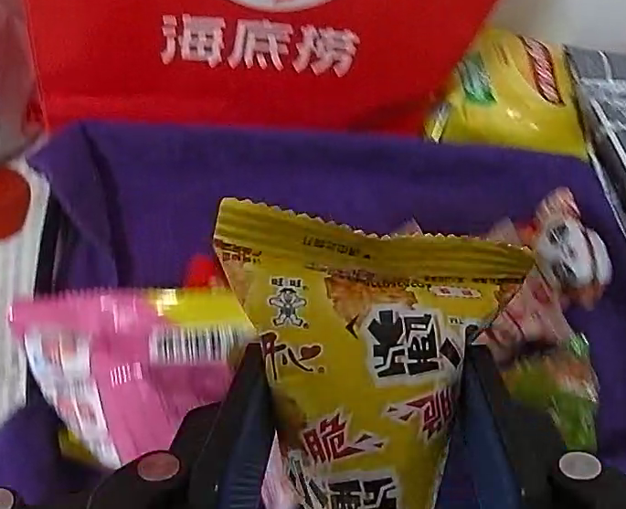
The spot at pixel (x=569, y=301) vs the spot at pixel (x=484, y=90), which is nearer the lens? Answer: spot at pixel (x=569, y=301)
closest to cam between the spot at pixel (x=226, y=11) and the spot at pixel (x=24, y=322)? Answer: spot at pixel (x=24, y=322)
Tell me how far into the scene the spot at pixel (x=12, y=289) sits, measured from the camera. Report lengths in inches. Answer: 10
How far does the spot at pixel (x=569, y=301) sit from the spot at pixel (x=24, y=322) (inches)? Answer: 10
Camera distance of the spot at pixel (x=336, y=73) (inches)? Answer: 11
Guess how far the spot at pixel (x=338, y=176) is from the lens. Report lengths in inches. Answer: 13
